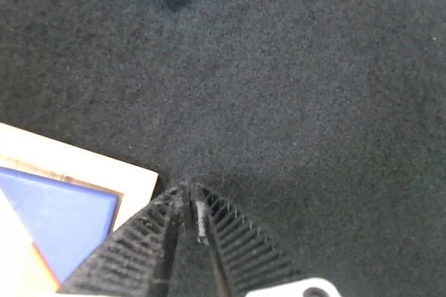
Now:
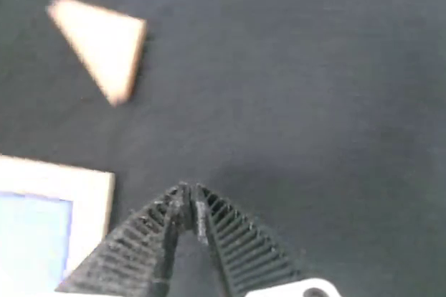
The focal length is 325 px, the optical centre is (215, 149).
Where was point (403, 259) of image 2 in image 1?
[431, 293]
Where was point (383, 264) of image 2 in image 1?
[411, 296]
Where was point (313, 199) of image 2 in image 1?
[352, 223]
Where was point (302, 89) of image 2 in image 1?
[357, 107]
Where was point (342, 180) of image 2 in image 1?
[384, 206]
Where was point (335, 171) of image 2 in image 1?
[379, 196]
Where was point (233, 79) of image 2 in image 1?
[288, 87]
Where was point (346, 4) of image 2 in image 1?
[413, 26]
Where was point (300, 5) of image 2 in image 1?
[367, 19]
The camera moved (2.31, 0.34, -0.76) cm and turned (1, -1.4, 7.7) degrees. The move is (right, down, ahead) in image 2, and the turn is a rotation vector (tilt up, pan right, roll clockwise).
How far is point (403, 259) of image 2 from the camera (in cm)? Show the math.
Match in image 1: (431, 293)
Lens distortion: small
With the camera's turn undone = (431, 293) rotated by (-1, 1.4, -7.7) degrees = (463, 271)
Disparity in x = 463 − 403 = 60 px
Pixels from centre = 463 − 215 = 248 px
Depth = (focal length × move right − pixels from centre × move ahead) ÷ disparity = (325 × 2.31 − 248 × (-0.76)) ÷ 60 = (750.75 − (-188.48)) ÷ 60 = 939.23 ÷ 60 = 15.7 cm
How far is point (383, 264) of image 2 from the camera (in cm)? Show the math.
Match in image 1: (411, 296)
Lens distortion: small
With the camera's turn undone = (411, 296) rotated by (-1, 1.4, -7.7) degrees = (442, 276)
Disparity in x = 442 − 383 = 59 px
Pixels from centre = 442 − 215 = 227 px
Depth = (focal length × move right − pixels from centre × move ahead) ÷ disparity = (325 × 2.31 − 227 × (-0.76)) ÷ 59 = (750.75 − (-172.52)) ÷ 59 = 923.27 ÷ 59 = 15.6 cm
